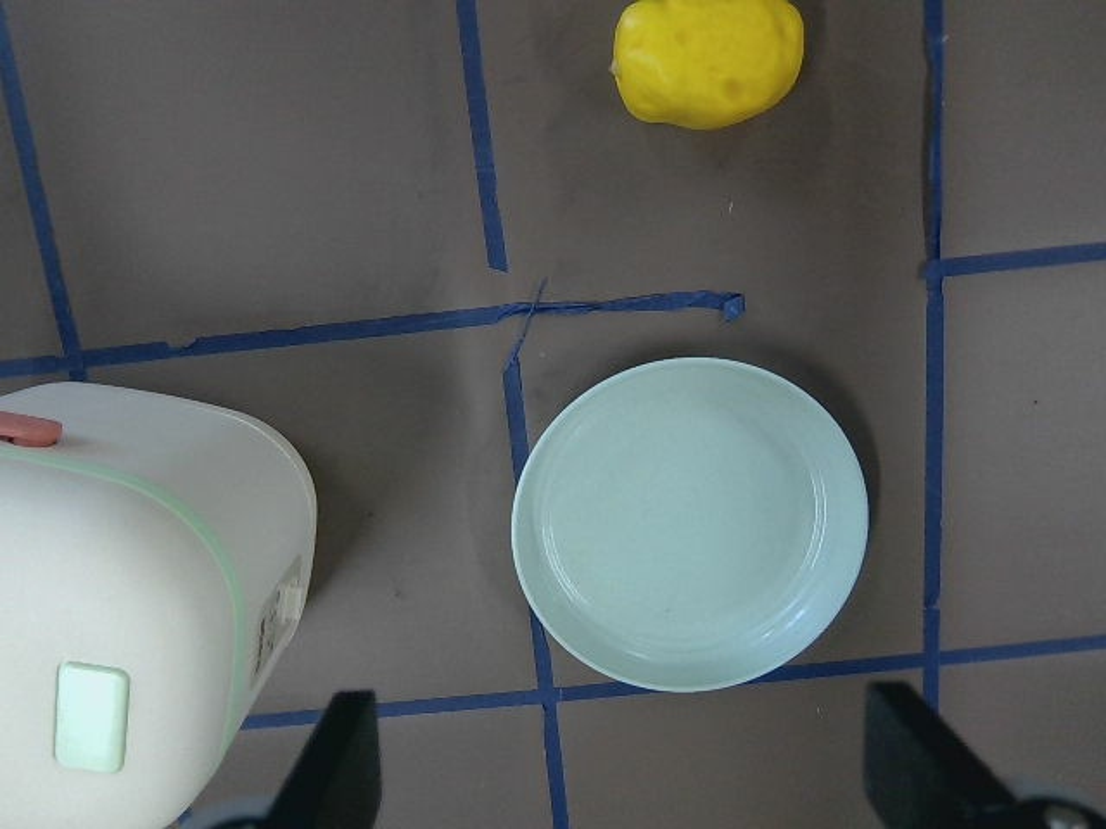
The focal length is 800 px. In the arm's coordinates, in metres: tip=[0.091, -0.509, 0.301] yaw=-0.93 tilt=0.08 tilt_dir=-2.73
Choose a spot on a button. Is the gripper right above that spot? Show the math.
Button: at (94, 691)
Where the gripper would land: (589, 430)
Error right in the image ≈ -0.187 m
Error up in the image ≈ -0.062 m
Image right, in the arm's axes = (cos(yaw), sin(yaw)) = (cos(-0.93), sin(-0.93)) = (0.598, -0.802)
Image up, in the arm's axes = (-sin(yaw), cos(yaw)) = (0.802, 0.598)
Move = error right × image right + error up × image up = -0.187 × (0.598, -0.802) + (-0.062) × (0.802, 0.598) = (-0.162, 0.113) m
Goal = tip + move = (0.091, -0.509) + (-0.162, 0.113) = (-0.071, -0.396) m
Length of the move = √((-0.162)² + 0.113²) = 0.198 m
Lined up (within 0.02 m)? 0.198 ≥ 0.02, so no
